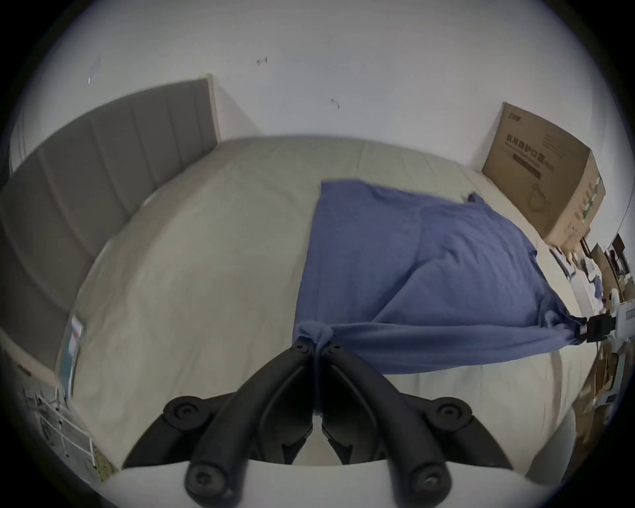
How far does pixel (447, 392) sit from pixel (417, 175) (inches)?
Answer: Straight line: 21.5 inches.
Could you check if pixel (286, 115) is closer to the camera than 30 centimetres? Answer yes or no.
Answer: no
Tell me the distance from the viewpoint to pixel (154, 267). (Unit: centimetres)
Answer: Pixel (154, 267) sits about 22.4 centimetres away.
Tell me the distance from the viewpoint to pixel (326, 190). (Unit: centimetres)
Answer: It's 36.4 centimetres away.
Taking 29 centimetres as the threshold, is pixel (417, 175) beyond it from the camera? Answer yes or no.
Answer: yes
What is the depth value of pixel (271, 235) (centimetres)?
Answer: That's 27.9 centimetres.
